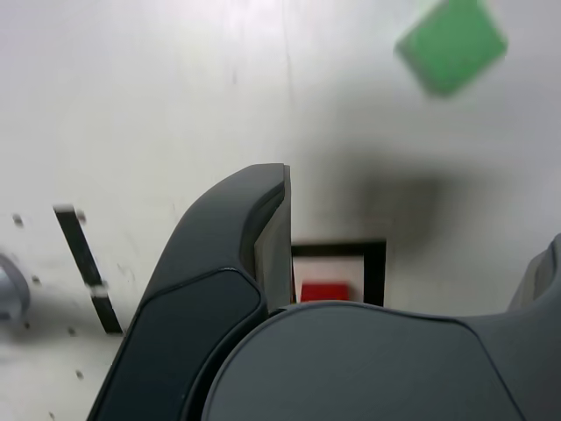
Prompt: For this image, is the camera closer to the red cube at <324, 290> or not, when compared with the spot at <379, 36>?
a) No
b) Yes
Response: a

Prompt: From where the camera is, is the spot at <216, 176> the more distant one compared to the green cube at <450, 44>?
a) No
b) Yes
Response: b

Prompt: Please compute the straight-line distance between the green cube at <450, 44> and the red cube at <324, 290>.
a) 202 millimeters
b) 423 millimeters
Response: a

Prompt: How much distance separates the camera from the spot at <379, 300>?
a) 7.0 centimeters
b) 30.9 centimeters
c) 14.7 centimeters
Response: b

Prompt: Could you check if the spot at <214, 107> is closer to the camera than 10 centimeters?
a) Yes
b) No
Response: b

